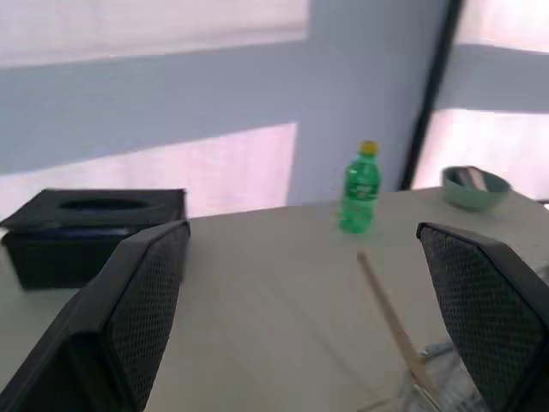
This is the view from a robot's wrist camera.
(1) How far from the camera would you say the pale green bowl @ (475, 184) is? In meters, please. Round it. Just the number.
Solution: 0.73
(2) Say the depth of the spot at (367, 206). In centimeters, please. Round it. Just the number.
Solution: 57
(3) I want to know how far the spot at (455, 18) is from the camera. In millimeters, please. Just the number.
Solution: 830
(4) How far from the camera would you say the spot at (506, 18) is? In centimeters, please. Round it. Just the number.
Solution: 88
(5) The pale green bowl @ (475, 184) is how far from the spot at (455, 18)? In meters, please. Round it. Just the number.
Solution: 0.43
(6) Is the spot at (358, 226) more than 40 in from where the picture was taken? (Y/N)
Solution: N.
